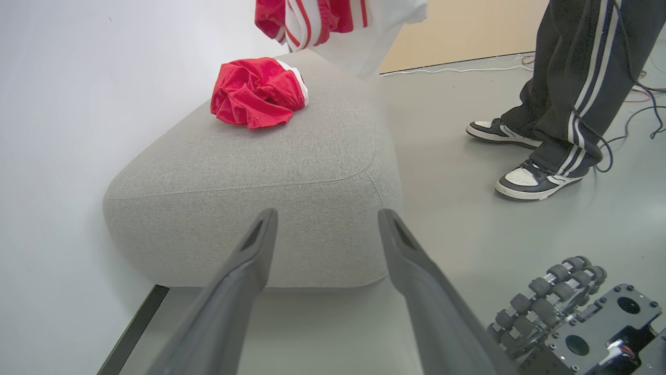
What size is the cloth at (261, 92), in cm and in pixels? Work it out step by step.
Actual size ≈ 17.0 cm
Endpoints: (212, 96), (307, 89)
Size in pixels = √((307 − 212)² + (96 − 89)²) = 95 px
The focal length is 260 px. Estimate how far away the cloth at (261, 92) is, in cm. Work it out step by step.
Distance from the camera = focal length × actual size ÷ size in pixels = 260 × 17.0 ÷ 95 = 46.5 cm
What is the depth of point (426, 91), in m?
1.408
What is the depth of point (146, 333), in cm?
53.9
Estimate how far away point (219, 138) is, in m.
0.452
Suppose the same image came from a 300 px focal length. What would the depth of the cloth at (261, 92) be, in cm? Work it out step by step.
Distance from the camera = focal length × actual size ÷ size in pixels = 300 × 17.0 ÷ 95 = 53.7 cm
